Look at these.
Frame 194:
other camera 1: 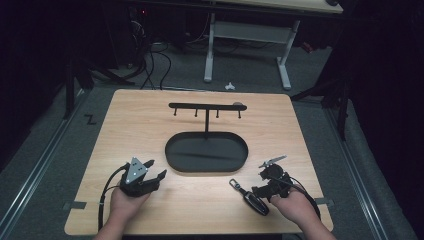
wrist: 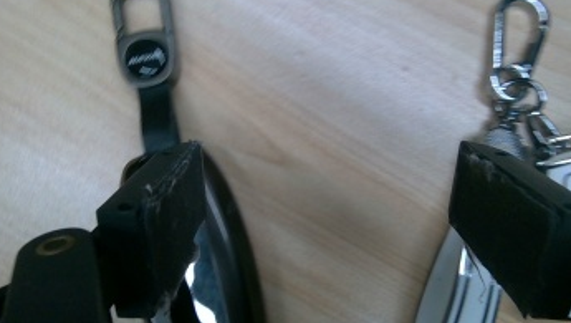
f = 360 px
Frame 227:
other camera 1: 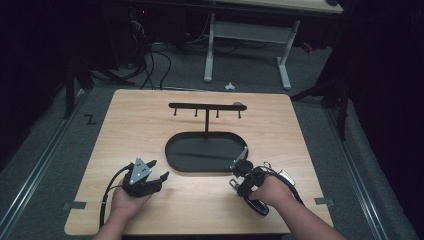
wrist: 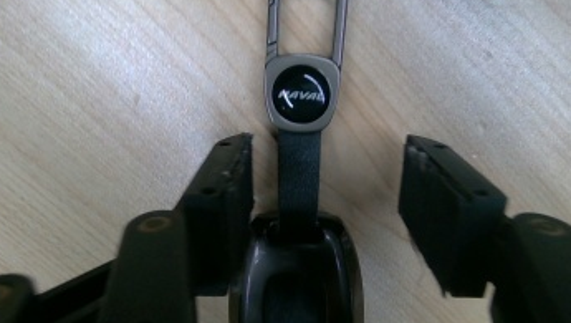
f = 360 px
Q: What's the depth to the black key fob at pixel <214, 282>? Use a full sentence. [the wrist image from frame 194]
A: The camera is separated from the black key fob at pixel <214, 282> by 10.5 centimeters.
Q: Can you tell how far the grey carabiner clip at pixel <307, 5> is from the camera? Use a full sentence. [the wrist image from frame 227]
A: Looking through the camera, the grey carabiner clip at pixel <307, 5> is about 10.1 centimeters away.
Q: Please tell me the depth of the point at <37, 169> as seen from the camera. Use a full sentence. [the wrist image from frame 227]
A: The camera is separated from the point at <37, 169> by 11.6 centimeters.
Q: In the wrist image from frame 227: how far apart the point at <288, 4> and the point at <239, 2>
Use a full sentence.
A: The estimated distance from the point at <239, 2> to the point at <288, 4> is 1.4 centimeters.
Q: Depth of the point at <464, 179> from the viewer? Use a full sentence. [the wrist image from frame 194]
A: The point at <464, 179> lies at roughly 9.2 centimeters from the camera.
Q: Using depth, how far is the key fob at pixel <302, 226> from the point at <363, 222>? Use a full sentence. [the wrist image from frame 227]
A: The distance separating the key fob at pixel <302, 226> and the point at <363, 222> is roughly 3.5 centimeters.
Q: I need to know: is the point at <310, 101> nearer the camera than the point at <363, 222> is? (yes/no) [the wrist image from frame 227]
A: yes
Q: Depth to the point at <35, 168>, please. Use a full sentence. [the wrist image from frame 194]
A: The z-distance from the camera to the point at <35, 168> is 13.7 centimeters.
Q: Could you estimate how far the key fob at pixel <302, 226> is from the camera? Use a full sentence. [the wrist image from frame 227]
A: The depth of the key fob at pixel <302, 226> is 8.8 centimeters.
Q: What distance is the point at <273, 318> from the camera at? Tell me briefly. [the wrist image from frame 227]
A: The depth of the point at <273, 318> is 8.7 centimeters.
